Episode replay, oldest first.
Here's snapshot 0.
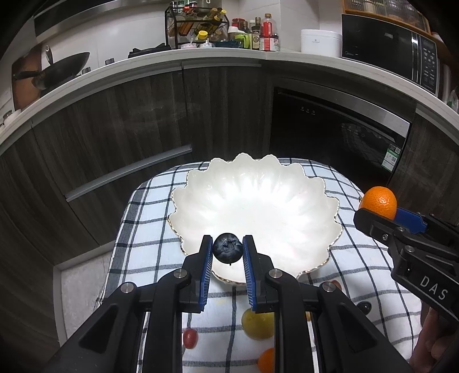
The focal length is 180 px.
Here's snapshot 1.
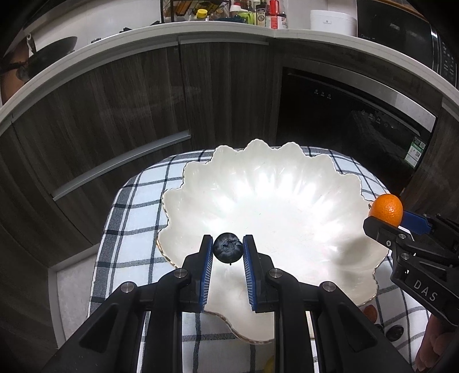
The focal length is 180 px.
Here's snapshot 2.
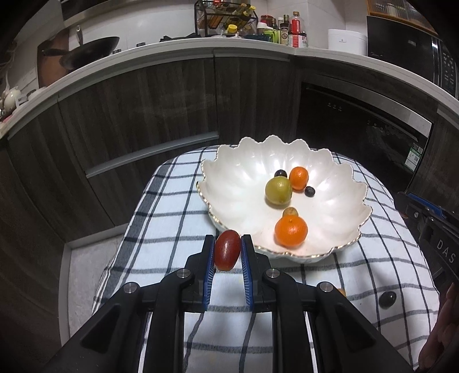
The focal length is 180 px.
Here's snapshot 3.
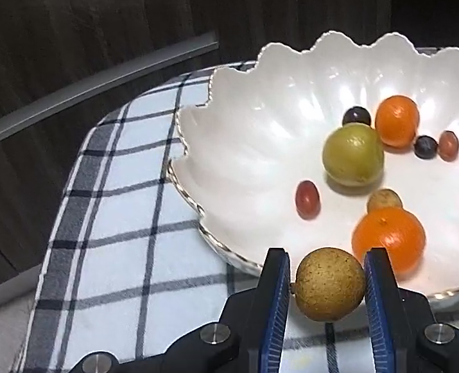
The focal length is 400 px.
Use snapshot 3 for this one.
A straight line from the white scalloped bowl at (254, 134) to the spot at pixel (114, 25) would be 41.6 cm long.
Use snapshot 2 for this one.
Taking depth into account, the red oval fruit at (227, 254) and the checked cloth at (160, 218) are 21.6 cm apart.
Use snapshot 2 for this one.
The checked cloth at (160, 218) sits 28.7 cm from the camera.
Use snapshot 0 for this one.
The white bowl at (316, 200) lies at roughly 31.3 cm from the camera.
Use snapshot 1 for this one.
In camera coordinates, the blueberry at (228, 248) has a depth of 11.5 cm.
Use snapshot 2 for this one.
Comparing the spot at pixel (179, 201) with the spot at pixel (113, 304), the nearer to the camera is the spot at pixel (113, 304).
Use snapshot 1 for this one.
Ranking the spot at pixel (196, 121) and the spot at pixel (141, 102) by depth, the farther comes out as the spot at pixel (196, 121).
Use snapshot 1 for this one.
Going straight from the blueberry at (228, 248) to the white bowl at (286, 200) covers 19.2 cm.
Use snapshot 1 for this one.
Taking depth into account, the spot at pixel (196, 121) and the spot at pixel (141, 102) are 21.4 cm apart.
